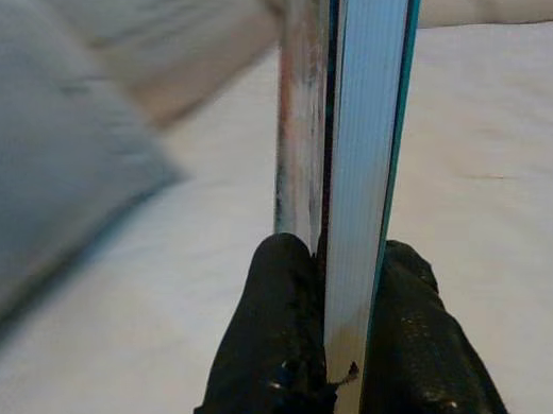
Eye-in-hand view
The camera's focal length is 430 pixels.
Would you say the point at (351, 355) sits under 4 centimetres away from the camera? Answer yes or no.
No
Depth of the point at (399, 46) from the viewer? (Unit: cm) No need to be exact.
Estimated at 6 centimetres.
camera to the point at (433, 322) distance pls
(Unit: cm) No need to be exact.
Approximately 6 centimetres.
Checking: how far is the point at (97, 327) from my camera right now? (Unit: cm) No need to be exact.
Roughly 33 centimetres from the viewpoint.
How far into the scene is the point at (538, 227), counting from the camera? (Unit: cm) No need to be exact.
Depth: 37 centimetres.
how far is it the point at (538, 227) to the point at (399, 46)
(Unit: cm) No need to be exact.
Looks like 38 centimetres.
